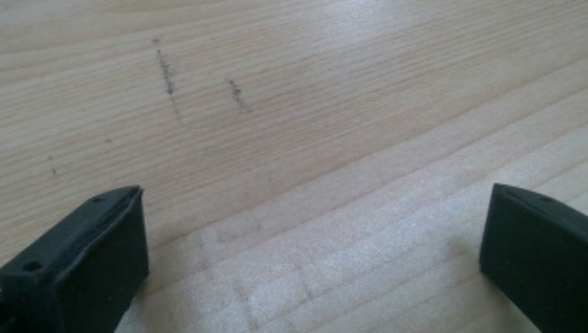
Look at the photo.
(1) Give me the depth of the point at (371, 90). Reply in plain English.
Solution: The distance between the lens and the point at (371, 90) is 12.9 cm.
(2) Give me the depth of the point at (428, 111). Reply in plain English.
Solution: The distance between the lens and the point at (428, 111) is 12.6 cm.
(3) Give me the depth of the point at (430, 223). Reply in plain English.
Solution: The distance between the lens and the point at (430, 223) is 10.6 cm.
(4) Give me the depth of the point at (535, 142). Reply in plain English.
Solution: The distance between the lens and the point at (535, 142) is 12.1 cm.
(5) Give me the depth of the point at (462, 43). Reply in plain English.
Solution: The distance between the lens and the point at (462, 43) is 14.1 cm.
